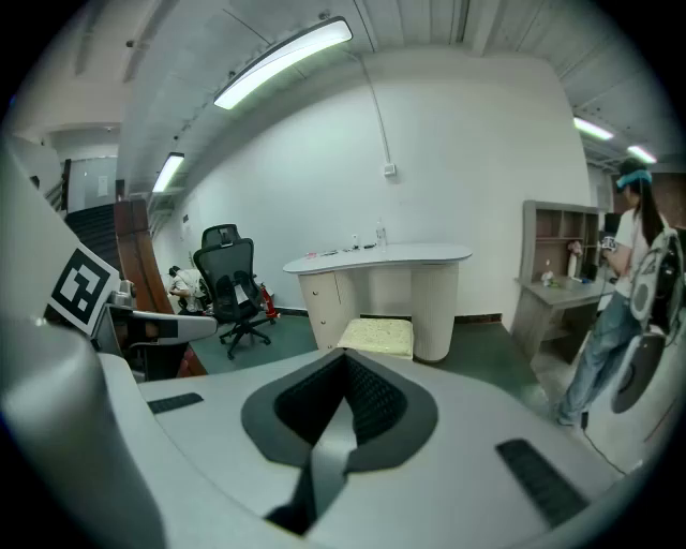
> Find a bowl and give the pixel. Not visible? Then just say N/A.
N/A
> Point to the stool, then give the depth in feet. Not visible? Then just say N/A.
(378,335), 2.4 feet
> Identify the one closer to the camera: the spot at pixel (438,154) or the spot at pixel (233,360).
spot at pixel (438,154)
> How far are the spot at pixel (340,242) and the spot at pixel (321,223) from each other (feet)?
0.8
